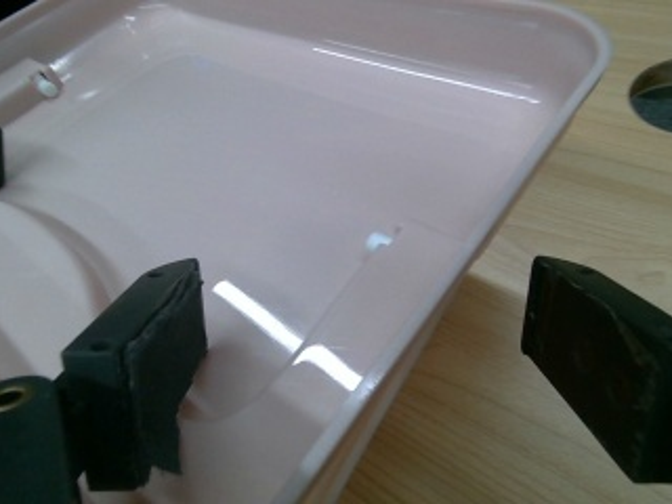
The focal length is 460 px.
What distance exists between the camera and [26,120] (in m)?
0.19

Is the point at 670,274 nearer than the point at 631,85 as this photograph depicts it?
Yes

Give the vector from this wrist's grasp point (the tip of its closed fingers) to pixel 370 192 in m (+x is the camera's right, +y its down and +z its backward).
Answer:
(0.004, -0.025, -0.028)

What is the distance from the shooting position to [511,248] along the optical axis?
19.7 cm

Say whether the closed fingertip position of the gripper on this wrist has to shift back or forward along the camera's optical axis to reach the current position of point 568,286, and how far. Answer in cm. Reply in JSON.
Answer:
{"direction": "back", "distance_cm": 3.2}

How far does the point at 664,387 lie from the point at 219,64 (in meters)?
0.19

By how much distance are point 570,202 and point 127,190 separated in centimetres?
18.1

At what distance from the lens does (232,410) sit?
0.334 ft

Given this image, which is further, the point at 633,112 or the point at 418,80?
the point at 633,112

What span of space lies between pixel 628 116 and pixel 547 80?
0.351 feet

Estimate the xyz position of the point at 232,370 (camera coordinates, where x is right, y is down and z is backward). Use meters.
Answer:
(-0.025, 0.028, -0.109)

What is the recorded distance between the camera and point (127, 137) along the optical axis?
17.7 cm

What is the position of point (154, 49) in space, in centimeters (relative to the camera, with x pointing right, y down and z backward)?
(-8.3, -9.2, -20.5)

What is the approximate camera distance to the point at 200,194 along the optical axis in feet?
0.51

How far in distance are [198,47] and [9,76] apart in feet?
0.26

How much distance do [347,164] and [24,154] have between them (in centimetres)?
13.2

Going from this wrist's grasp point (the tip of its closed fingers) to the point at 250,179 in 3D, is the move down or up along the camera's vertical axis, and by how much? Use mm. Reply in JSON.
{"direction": "up", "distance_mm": 31}

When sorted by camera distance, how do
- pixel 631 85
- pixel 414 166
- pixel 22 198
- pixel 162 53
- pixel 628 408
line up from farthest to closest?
pixel 631 85, pixel 162 53, pixel 22 198, pixel 414 166, pixel 628 408

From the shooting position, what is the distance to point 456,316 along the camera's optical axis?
0.19m

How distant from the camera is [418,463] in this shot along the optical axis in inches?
6.51

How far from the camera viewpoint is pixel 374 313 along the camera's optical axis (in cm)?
11.1

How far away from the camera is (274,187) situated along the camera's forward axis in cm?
15.2

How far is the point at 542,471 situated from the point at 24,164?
0.22 m

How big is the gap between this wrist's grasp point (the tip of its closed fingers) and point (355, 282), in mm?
7

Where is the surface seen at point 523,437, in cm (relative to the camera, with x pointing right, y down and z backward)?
(6.6, 6.5, -16.0)

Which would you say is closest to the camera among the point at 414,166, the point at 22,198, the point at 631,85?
the point at 414,166

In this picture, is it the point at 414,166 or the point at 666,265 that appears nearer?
the point at 414,166
